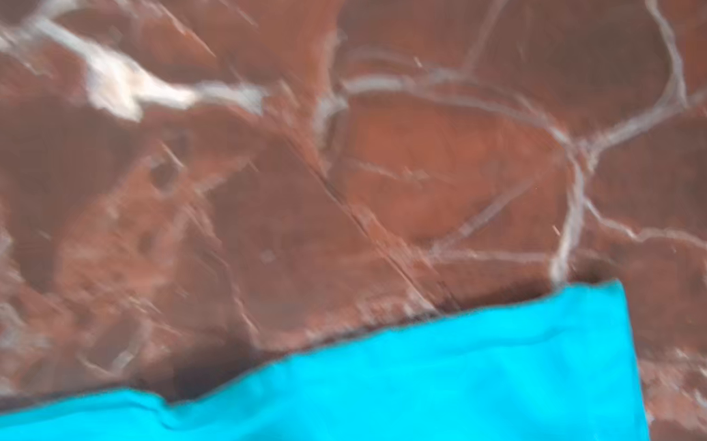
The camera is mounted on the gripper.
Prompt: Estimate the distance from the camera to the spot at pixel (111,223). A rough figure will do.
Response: About 0.19 m

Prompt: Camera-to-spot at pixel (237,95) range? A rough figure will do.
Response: About 0.19 m

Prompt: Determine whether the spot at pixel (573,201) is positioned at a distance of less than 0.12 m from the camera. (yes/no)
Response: No

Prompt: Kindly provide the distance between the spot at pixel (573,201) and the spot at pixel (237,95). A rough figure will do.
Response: About 0.14 m

